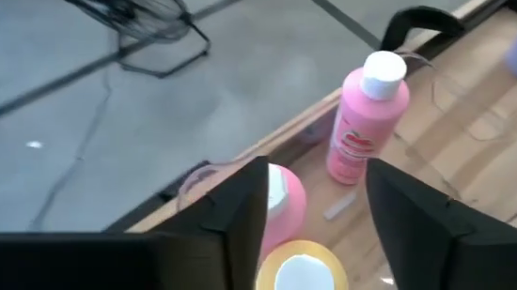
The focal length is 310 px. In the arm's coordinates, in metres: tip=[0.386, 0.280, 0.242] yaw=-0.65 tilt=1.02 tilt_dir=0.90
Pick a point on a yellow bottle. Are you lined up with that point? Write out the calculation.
Yellow bottle: at (301, 270)
Spot straight below the gripper: (305, 242)
Offset right in the picture ≈ -0.004 m
Offset up in the picture ≈ -0.019 m
Picture right, in the arm's axes = (cos(yaw), sin(yaw)) = (cos(-0.65), sin(-0.65)) = (0.796, -0.605)
Picture up, in the arm's axes = (-sin(yaw), cos(yaw)) = (0.605, 0.796)
Move = offset right · picture right + offset up · picture up = -0.004 · (0.796, -0.605) + (-0.019) · (0.605, 0.796) = (-0.015, -0.013) m
Target = tip + move = (0.386, 0.280) + (-0.015, -0.013) = (0.371, 0.267) m
Distance to move = √((-0.015)² + (-0.013)²) = 0.01985 m
Lined up (within 0.02 m)? 0.01985 < 0.02, so yes
